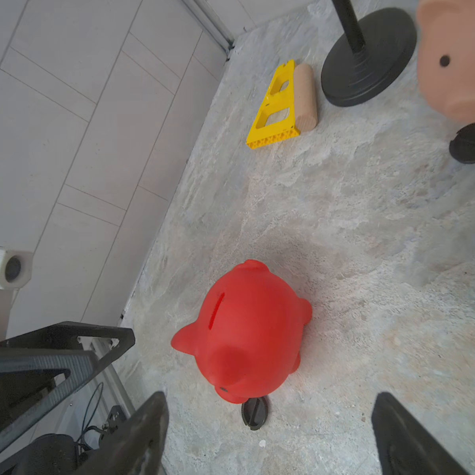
**Question:** With +z pointing forward from the camera, does the wooden cylinder near (x=306, y=113) have the lesser z coordinate compared with the red piggy bank? Format: JSON
**Answer:** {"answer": "no"}

**Question:** Suppose a radar at the camera lens pinged once. Would the echo off the red piggy bank arrive before the echo off the wooden cylinder near (x=306, y=113)? Format: JSON
**Answer:** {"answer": "yes"}

**Question:** Sweeping a ruler's edge bottom-to-top across the picture, which object does it meet first, the red piggy bank or the wooden cylinder near (x=306, y=113)? Format: JSON
**Answer:** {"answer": "the red piggy bank"}

